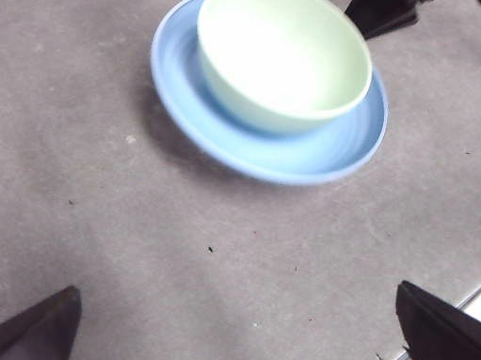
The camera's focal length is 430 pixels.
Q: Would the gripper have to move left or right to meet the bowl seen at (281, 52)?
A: right
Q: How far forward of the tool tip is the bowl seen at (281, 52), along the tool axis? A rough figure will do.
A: 13 inches
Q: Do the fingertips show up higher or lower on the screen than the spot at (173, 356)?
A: higher
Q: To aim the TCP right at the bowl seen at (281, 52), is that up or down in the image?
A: up
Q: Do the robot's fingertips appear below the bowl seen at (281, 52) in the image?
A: yes
